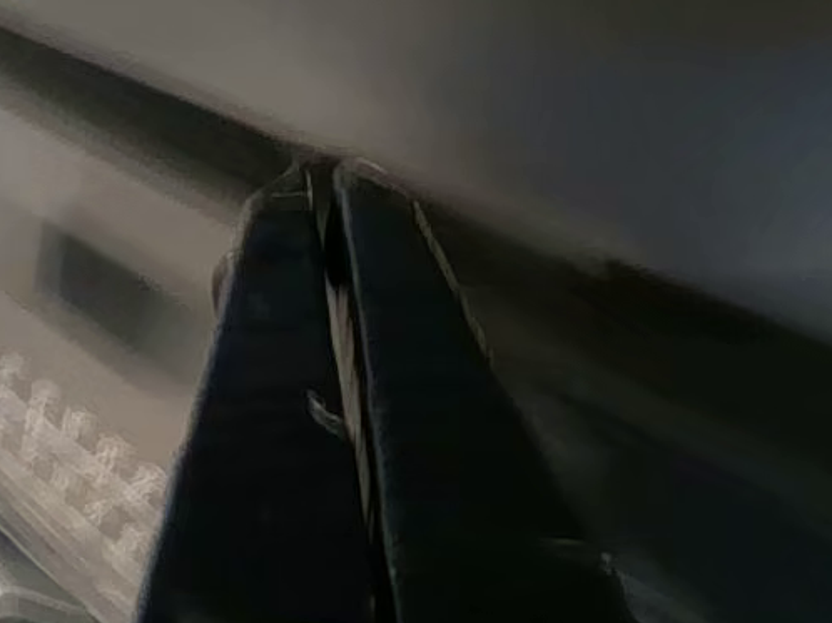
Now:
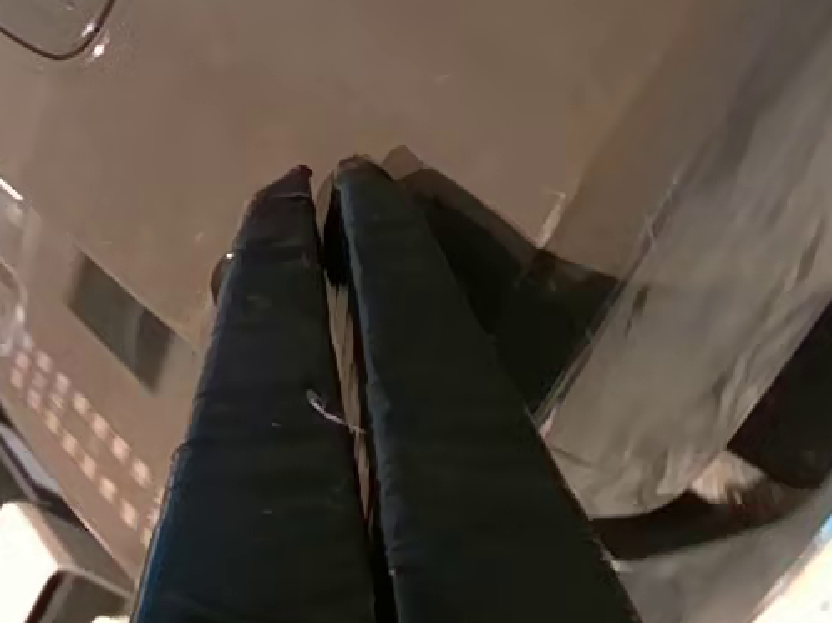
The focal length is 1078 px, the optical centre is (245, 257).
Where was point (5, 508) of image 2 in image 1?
out of view
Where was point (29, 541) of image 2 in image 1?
out of view
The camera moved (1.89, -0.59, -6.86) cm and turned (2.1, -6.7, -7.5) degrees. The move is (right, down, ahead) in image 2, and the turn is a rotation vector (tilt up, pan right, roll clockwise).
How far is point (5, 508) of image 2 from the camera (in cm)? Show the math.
Match in image 1: out of view, so can't triangulate
Estimated depth ≈ 54.9 cm
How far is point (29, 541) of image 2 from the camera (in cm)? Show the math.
Match in image 1: out of view, so can't triangulate
Estimated depth ≈ 52.9 cm
